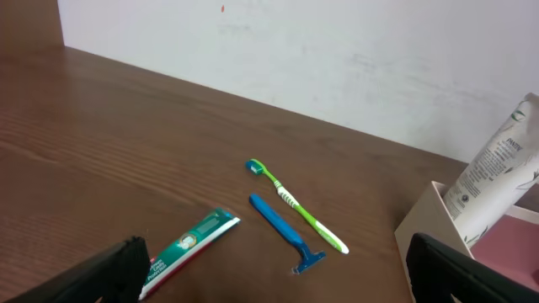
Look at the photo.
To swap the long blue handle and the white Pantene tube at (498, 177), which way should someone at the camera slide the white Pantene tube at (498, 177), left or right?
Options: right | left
left
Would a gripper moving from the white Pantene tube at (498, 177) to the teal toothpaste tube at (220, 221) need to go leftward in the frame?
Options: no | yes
yes
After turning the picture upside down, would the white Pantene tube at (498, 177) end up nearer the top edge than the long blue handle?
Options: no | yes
no
